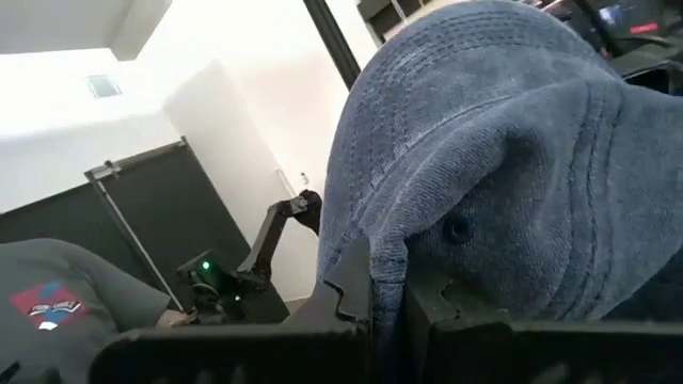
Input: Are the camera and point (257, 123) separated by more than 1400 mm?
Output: Yes.
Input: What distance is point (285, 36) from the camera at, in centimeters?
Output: 212.8 cm.
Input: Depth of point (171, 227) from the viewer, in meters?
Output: 1.782 m.
